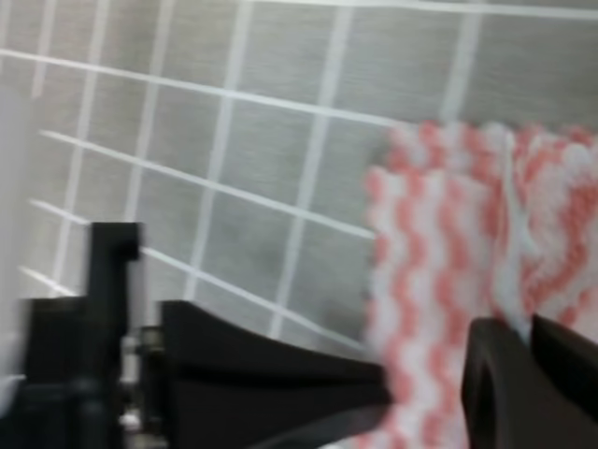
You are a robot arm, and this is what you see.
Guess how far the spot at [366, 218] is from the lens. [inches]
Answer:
7.7 in.
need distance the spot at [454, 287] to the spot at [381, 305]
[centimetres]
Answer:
2.6 cm.
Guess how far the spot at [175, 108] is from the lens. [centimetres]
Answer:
25.4 cm.
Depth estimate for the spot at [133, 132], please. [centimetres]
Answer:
27.0 cm.
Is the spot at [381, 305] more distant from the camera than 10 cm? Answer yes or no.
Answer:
Yes.
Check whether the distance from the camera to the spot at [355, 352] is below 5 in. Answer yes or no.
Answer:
No.
